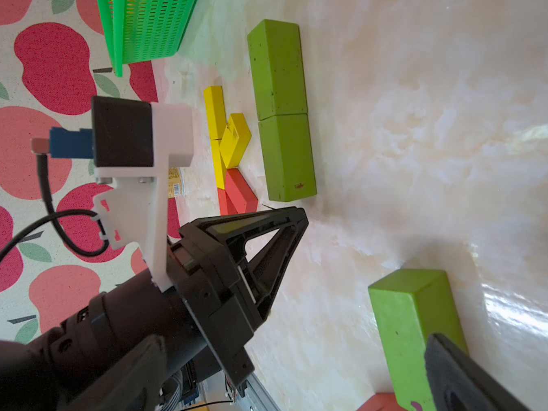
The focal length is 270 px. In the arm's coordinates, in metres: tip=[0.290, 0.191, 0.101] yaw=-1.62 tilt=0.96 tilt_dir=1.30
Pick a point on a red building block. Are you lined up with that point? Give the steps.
Red building block: at (225, 203)
Where the gripper would land if lowered vertically: (415, 280)
Offset right in the image ≈ -0.266 m
Offset up in the image ≈ -0.032 m, after correcting for the viewing angle (in raw pixels, the point is above the landing spot)
Image right, in the arm's axes = (cos(yaw), sin(yaw)) = (cos(-1.62), sin(-1.62)) = (-0.049, -0.999)
Image up, in the arm's axes = (-sin(yaw), cos(yaw)) = (0.999, -0.049)
Move = offset right · image right + offset up · image up = -0.266 · (-0.049, -0.999) + (-0.032) · (0.999, -0.049) = (-0.019, 0.267) m
Target = tip + move = (0.290, 0.191) + (-0.019, 0.267) = (0.271, 0.458) m
Length of the move = √((-0.019)² + 0.267²) = 0.268 m
Lined up (within 0.02 m)? 0.268 ≥ 0.02, so no
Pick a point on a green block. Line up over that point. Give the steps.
Green block: at (285, 138)
Where the gripper would land if lowered vertically: (415, 280)
Offset right in the image ≈ -0.110 m
Offset up in the image ≈ 0.058 m
Image right, in the arm's axes = (cos(yaw), sin(yaw)) = (cos(-1.62), sin(-1.62)) = (-0.049, -0.999)
Image up, in the arm's axes = (-sin(yaw), cos(yaw)) = (0.999, -0.049)
Move = offset right · image right + offset up · image up = -0.110 · (-0.049, -0.999) + 0.058 · (0.999, -0.049) = (0.063, 0.107) m
Target = tip + move = (0.290, 0.191) + (0.063, 0.107) = (0.353, 0.298) m
Length of the move = √(0.063² + 0.107²) = 0.124 m
Lined up to begin with (within 0.02 m)? 0.124 ≥ 0.02, so no
